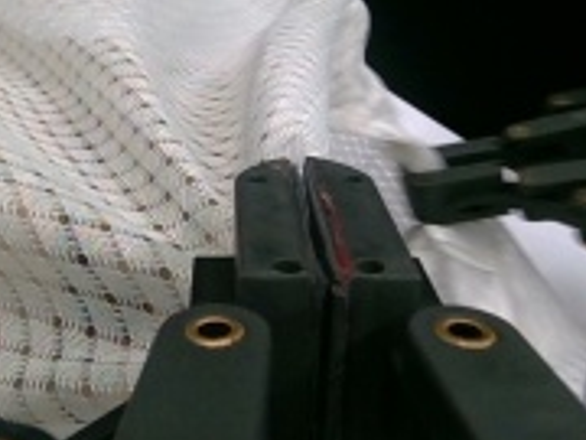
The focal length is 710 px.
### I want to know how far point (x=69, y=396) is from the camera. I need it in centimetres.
About 12.2 centimetres

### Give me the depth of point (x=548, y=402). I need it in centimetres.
About 6.5 centimetres

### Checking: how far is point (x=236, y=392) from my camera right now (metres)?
About 0.064 metres

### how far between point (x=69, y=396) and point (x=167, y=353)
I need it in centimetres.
About 6.3 centimetres

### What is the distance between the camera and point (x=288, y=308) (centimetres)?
About 8.1 centimetres

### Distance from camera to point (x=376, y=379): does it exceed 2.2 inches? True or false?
True

